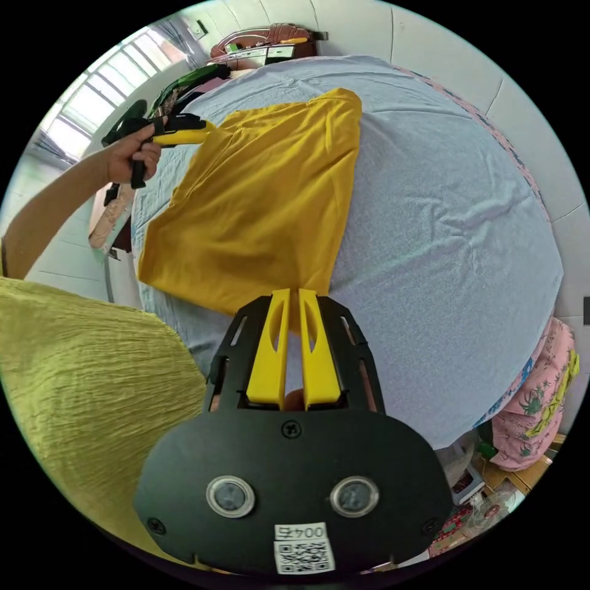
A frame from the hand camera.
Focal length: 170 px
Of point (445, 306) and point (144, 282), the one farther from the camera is point (144, 282).
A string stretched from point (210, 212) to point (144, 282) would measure 0.164 m.
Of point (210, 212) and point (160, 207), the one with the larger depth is point (160, 207).
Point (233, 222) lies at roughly 0.211 m from the camera.
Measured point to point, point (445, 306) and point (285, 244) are 0.227 m apart.
